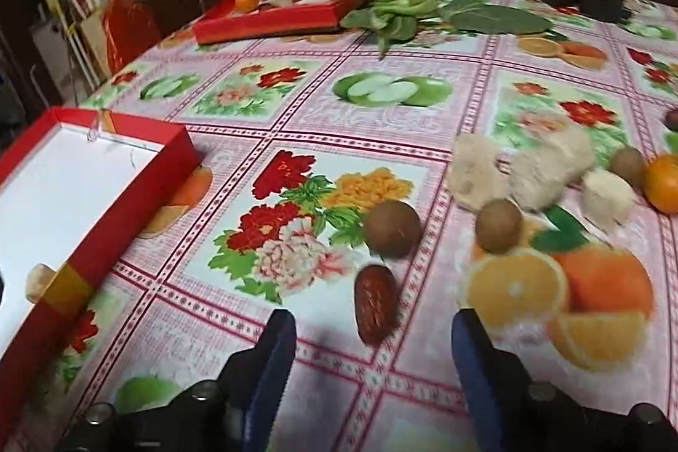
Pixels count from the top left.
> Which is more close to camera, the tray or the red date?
Measured from the camera, the closer of the tray and the red date is the red date.
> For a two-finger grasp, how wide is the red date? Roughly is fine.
To fit around the red date, the fingers should spread 17 millimeters.
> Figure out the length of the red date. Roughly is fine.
Physically, the red date is about 32 millimeters in length.
